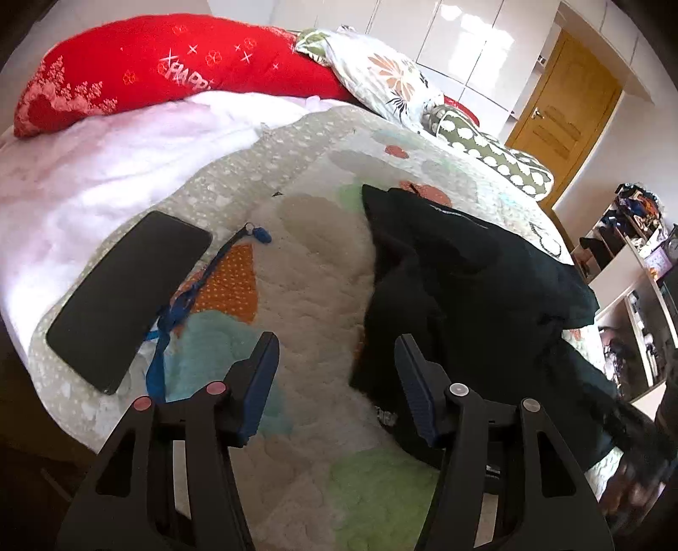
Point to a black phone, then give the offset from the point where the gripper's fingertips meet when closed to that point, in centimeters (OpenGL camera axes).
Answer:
(127, 297), offset (-15.0, 2.0, -1.4)

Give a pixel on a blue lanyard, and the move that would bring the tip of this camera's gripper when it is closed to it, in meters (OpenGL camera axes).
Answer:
[185,302], offset (-0.106, 0.017, -0.032)

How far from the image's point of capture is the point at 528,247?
331 mm

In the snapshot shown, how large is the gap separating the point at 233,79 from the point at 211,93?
61 millimetres

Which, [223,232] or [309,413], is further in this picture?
[223,232]

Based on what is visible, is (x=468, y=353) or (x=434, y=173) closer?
(x=468, y=353)

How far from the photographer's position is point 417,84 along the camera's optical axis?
61.7cm

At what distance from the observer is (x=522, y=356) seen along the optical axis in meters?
0.189

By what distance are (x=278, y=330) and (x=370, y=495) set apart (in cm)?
12.9

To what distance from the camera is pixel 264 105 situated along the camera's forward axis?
44.2cm

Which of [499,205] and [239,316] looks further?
[499,205]

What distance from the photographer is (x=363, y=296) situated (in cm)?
21.5

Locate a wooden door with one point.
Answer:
(562, 114)

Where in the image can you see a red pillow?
[168,71]

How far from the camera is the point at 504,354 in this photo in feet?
0.616

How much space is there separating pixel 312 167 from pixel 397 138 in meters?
0.262

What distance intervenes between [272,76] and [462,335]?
2.140 feet

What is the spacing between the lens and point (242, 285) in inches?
7.52

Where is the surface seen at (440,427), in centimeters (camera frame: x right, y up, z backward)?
(3.1, -4.4, -6.3)

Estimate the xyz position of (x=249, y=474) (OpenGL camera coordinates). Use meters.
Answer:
(-0.049, -0.112, -0.112)

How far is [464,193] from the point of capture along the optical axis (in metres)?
0.418
